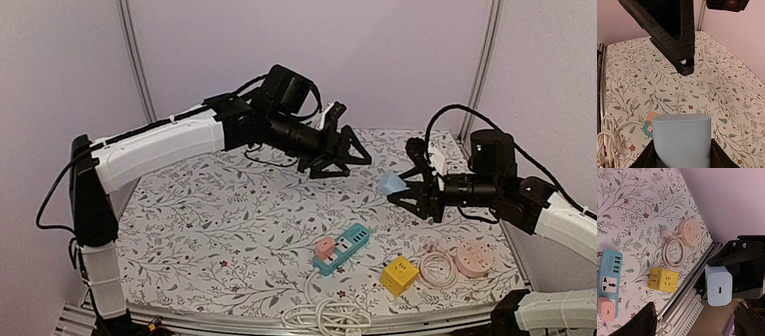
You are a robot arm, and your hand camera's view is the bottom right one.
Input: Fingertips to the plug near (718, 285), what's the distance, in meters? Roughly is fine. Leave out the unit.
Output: 0.05
